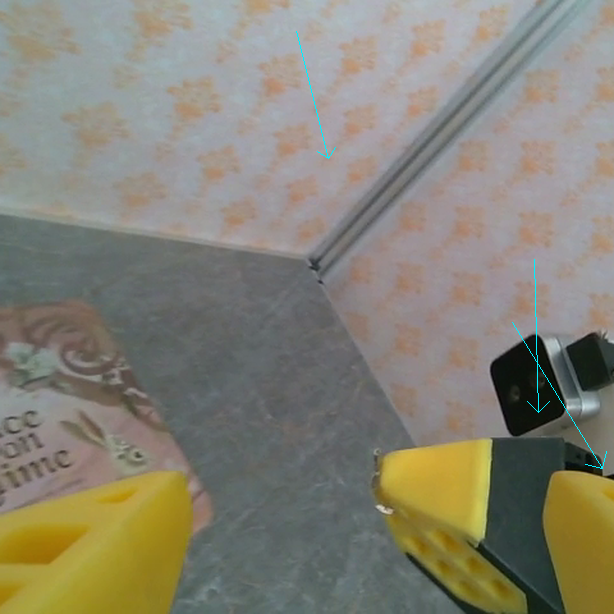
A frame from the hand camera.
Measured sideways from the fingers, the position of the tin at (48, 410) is 181 mm to the left.
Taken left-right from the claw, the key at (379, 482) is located 4 mm to the right.
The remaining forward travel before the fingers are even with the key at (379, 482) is 61 mm.
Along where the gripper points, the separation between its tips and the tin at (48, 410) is 157 mm.
